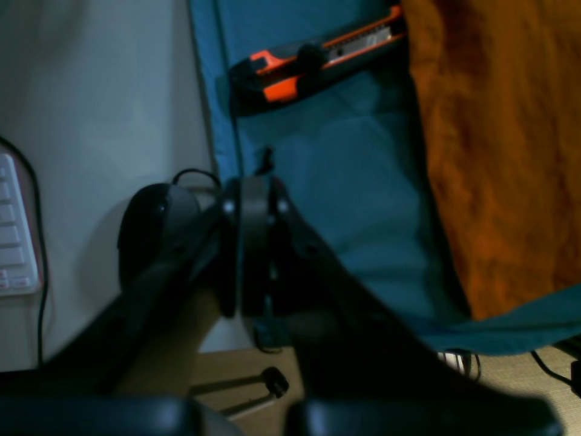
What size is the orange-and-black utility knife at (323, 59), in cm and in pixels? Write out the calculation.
True size ≈ 13.5 cm
Edges: (233, 90), (406, 31)
Size in pixels = √((406 − 233)² + (90 − 31)²) = 183 px
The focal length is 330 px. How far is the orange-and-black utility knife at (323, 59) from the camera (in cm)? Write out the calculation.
Depth = focal length × true size ÷ size in pixels = 330 × 13.5 ÷ 183 = 24.3 cm
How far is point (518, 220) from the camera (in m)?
0.244
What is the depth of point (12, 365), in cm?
30.1
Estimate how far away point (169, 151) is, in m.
0.273
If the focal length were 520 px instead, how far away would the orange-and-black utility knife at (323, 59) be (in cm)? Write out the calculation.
Depth = focal length × true size ÷ size in pixels = 520 × 13.5 ÷ 183 = 38.4 cm
